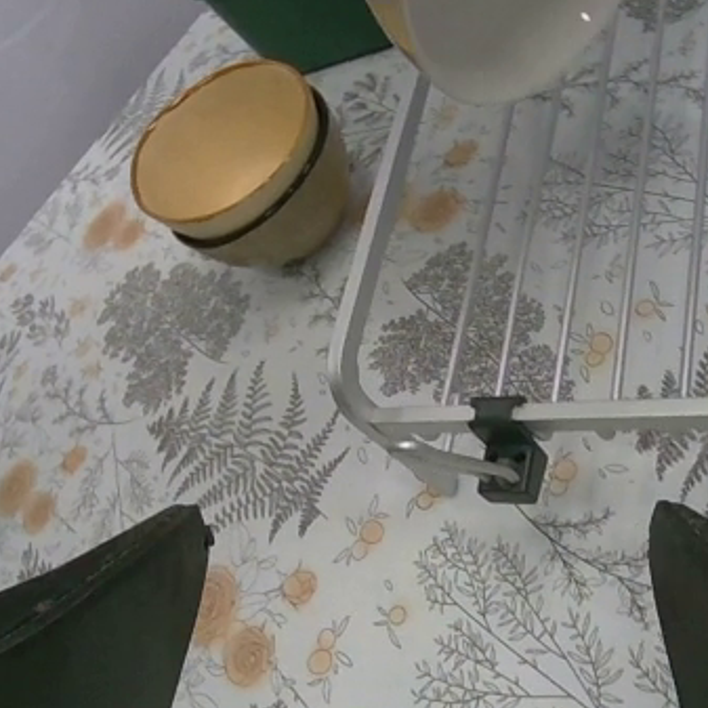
Judging by the image, how wide do you think the beige bowl at <238, 167> is?
around 4.7 in
From where this photo was taken, how far away is the dish rack at <589, 213>?
around 15.5 in
